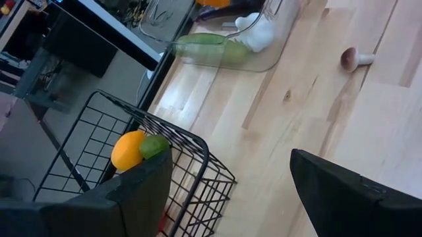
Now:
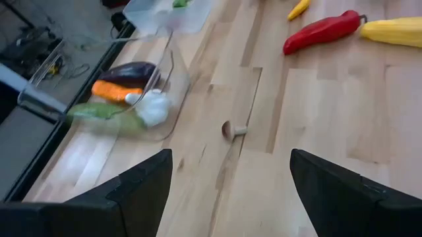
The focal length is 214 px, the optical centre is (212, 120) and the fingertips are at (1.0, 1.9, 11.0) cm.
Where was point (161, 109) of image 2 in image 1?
[271, 31]
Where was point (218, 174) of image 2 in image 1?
[331, 107]
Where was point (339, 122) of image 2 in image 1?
out of view
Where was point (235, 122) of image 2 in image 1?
[358, 50]
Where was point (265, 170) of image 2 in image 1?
[395, 105]
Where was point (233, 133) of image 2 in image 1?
[357, 62]
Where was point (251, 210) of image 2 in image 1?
[371, 147]
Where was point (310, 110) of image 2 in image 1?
out of view
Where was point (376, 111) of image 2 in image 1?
out of view
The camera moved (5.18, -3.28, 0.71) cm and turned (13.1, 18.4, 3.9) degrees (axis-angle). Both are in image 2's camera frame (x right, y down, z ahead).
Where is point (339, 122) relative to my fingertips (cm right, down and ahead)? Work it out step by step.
Match in image 1: out of view, so can't triangulate
Estimated depth ≈ 28.5 cm
Right of the camera = (x − centre x) × depth ÷ focal length = (339 − 212) × 28.5 ÷ 214 = 16.9 cm
Down from the camera = (y − centre y) × depth ÷ focal length = (122 − 120) × 28.5 ÷ 214 = 0.3 cm
From the fingertips = (right, down, depth) − fingertips = (16.9, 0.3, 28.5) − (1.0, 1.9, 11.0) = (15.9, -1.6, 17.5) cm
Would closing now pinch that exact spot? no
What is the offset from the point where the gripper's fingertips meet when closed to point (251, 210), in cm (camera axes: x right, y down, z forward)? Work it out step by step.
Match in image 1: (371, 147)
Lens distortion: small
Without the rotation = (371, 147) rotated by (-13.1, -18.4, -3.9) degrees = (290, 183)
Shift in x = 290 − 251 = 39 px
Pixels from centre = 290 − 212 = 78 px
Depth = (focal length × move right − pixels from centre × move ahead) ÷ shift = (214 × 5.18 − 78 × 0.71) ÷ 39 = (1108.52 − 55.38) ÷ 39 = 1053.14 ÷ 39 = 27.0 cm
Right of the camera ≈ 4.9 cm
Down from the camera ≈ 11.5 cm
From the fingertips = (right, down, depth) − fingertips = (4.9, 11.5, 27.0) − (1.0, 1.9, 11.0) = (3.9, 9.6, 16.0) cm
Would closing now pinch that exact spot? no
